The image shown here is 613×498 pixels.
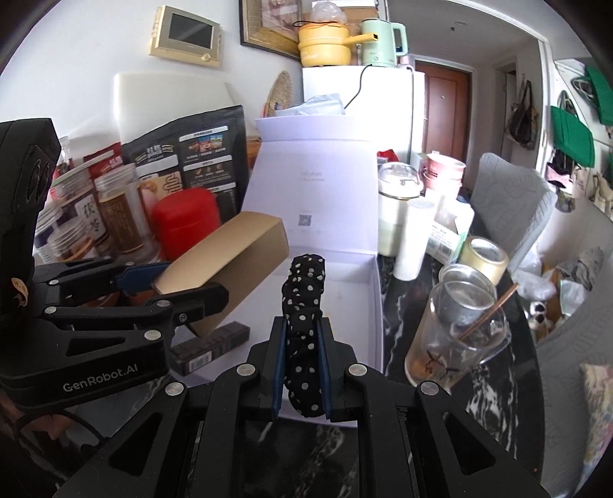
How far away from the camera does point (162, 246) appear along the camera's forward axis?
286 mm

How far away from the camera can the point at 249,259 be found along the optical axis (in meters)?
0.16

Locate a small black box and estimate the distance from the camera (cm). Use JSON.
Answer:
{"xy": [208, 347], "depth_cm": 21.5}

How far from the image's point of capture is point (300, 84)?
901 mm

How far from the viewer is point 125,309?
0.08m

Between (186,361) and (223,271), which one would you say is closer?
(223,271)

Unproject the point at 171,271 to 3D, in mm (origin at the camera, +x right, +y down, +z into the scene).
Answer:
(-91, 7, 148)

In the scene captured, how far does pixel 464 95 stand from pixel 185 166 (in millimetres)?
3972

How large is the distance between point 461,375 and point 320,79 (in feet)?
3.43

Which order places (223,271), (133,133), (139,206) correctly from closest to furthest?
(223,271) → (139,206) → (133,133)

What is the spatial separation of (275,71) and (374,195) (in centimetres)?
78.5

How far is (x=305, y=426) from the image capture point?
198 millimetres

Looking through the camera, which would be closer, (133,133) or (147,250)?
(147,250)

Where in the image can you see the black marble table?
[494,405]

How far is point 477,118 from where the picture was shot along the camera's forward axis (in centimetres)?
210.5

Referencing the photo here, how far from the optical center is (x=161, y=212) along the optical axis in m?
0.28

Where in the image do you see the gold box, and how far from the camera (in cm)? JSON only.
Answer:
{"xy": [230, 264], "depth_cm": 14.7}

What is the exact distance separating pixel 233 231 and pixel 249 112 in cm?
69.2

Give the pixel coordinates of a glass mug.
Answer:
(459,333)

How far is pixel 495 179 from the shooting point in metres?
0.54

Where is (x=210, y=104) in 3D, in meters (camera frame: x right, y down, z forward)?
(-0.237, -0.415, 0.486)

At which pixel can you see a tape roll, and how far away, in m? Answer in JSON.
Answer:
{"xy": [484, 258], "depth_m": 0.321}
